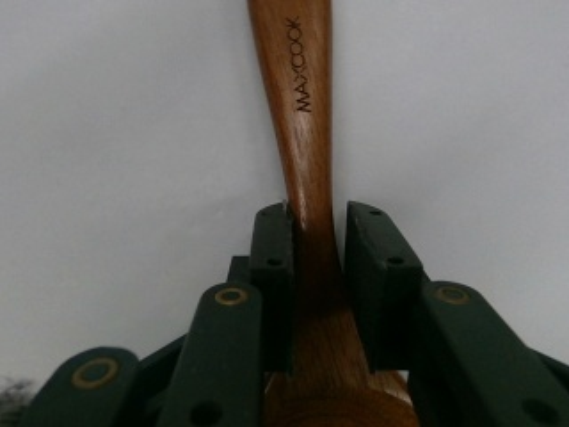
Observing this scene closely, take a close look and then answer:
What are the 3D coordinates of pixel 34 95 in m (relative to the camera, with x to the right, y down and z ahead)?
(-0.072, -0.034, 0.110)

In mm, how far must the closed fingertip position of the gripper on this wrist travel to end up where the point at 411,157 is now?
39

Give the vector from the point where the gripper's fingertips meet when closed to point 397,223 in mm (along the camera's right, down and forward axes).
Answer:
(26, -5, 2)

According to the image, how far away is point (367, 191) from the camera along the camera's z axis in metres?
0.115

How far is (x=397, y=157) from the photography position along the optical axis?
115 millimetres

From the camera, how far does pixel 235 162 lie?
11.2 cm

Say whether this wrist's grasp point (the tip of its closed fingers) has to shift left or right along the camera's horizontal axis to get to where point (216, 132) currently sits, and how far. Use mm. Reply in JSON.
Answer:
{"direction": "left", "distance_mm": 28}

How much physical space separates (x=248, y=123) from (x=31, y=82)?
0.064m

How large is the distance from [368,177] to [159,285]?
0.069 metres

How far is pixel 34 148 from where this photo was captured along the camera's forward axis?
0.359 feet

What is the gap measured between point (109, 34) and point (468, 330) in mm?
118

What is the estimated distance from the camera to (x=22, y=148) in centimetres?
10.9

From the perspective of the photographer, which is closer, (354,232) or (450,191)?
(354,232)

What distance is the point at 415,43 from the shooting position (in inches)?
4.57

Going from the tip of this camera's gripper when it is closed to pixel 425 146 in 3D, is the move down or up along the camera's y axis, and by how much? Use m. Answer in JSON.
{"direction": "up", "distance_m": 0.027}

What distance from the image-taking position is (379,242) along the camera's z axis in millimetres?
81

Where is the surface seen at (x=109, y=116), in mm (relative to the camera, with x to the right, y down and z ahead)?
(-51, -28, 111)

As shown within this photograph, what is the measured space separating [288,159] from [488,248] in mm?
70

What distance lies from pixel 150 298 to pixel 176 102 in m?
0.057

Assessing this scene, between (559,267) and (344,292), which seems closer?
(344,292)

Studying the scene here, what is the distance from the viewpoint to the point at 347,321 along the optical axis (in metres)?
0.096

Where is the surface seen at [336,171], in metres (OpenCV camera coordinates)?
(0.014, -0.012, 0.107)

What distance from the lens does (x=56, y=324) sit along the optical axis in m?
0.109

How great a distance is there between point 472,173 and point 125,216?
0.339 ft
